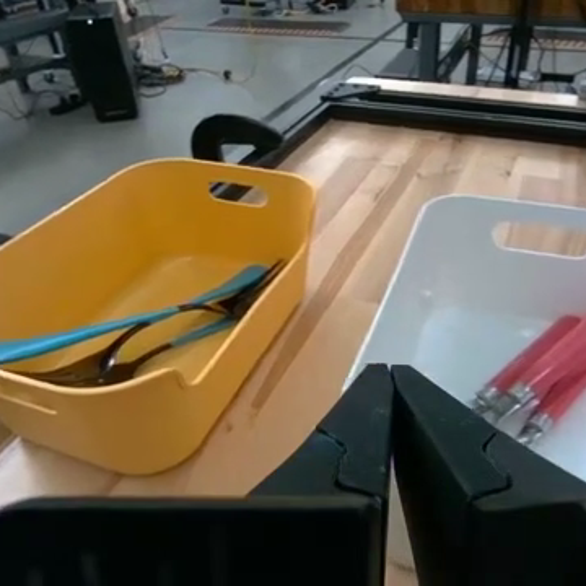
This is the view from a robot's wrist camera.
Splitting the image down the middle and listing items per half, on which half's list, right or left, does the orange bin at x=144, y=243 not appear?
right
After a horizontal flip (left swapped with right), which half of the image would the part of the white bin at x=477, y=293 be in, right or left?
left
